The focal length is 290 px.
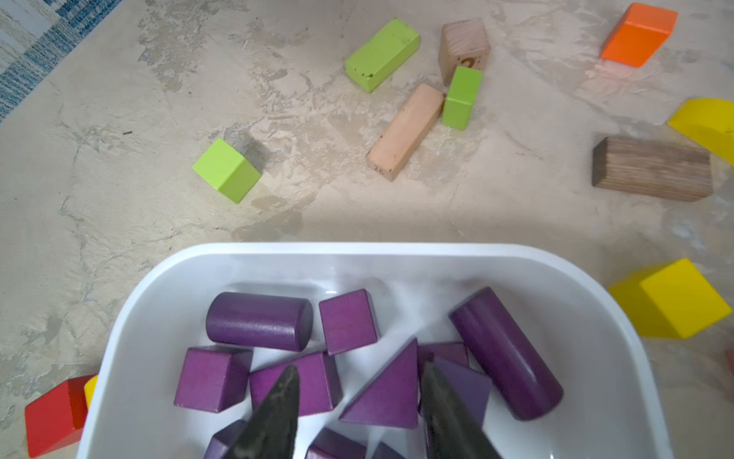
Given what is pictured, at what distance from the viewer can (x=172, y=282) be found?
164mm

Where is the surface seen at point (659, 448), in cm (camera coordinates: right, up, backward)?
(11.0, -7.7, -11.2)

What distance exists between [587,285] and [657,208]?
0.128 metres

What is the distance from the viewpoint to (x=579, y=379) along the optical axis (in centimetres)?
14.8

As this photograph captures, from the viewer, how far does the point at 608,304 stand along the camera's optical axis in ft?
0.414

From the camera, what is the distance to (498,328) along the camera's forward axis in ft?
0.531

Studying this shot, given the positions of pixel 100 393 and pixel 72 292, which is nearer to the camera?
pixel 100 393

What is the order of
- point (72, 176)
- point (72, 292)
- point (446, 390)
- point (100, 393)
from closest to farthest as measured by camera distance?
point (446, 390) → point (100, 393) → point (72, 292) → point (72, 176)

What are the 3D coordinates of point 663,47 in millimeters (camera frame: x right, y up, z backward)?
(238, 136, -232)

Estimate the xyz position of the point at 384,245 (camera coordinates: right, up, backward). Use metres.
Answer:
(0.009, -0.008, -0.149)

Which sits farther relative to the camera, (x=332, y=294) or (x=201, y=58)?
(x=201, y=58)

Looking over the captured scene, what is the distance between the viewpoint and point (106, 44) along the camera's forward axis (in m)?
0.309

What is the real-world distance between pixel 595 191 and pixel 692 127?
3.06 inches

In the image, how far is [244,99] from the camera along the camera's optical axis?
0.872ft

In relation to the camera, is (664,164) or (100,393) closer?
(100,393)

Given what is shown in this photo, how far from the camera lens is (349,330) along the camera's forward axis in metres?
0.170

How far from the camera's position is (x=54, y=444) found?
171mm

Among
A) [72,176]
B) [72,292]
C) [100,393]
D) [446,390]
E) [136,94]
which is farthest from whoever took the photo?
[136,94]

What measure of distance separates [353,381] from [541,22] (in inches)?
12.39

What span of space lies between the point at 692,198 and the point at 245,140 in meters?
0.332

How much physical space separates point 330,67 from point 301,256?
188 millimetres

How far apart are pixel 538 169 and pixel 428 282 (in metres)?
0.117

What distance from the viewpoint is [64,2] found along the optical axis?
1.133ft
